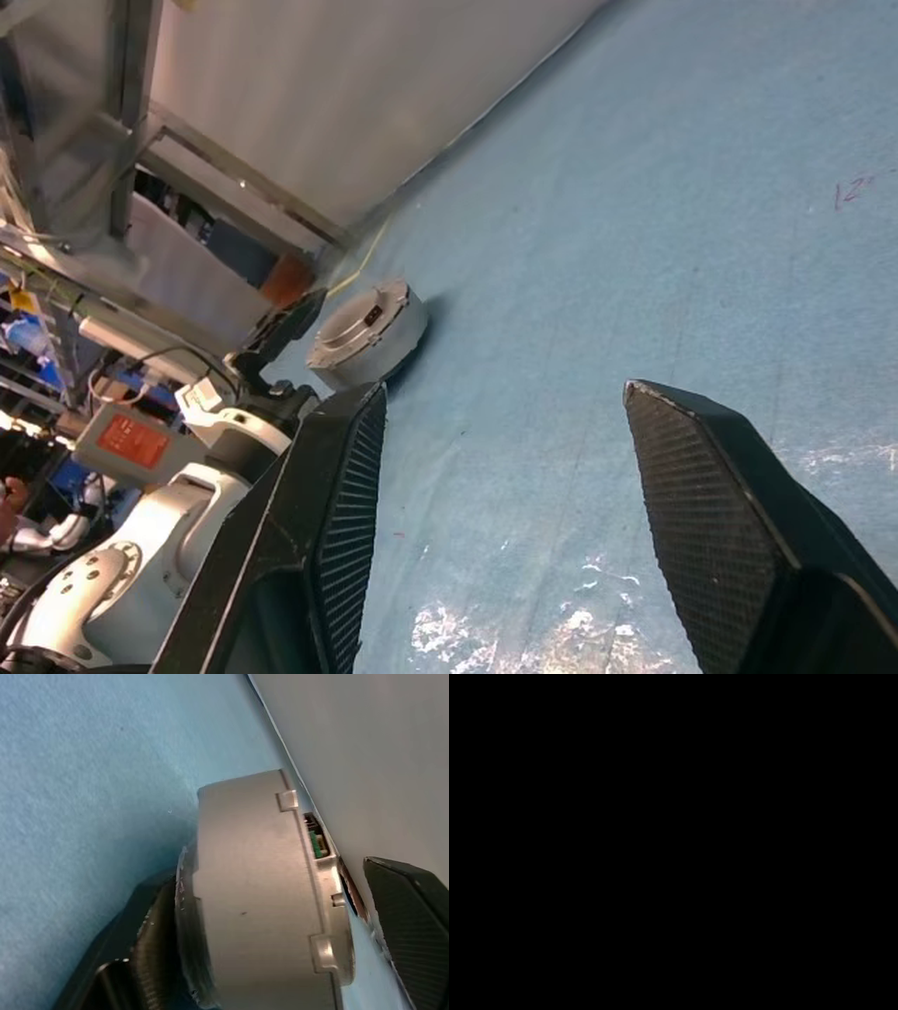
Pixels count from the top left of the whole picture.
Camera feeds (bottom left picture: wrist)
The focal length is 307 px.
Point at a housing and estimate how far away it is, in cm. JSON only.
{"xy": [260, 898], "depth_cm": 7.4}
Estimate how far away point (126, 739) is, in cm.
13.0
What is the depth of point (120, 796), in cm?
11.2
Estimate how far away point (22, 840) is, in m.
0.08
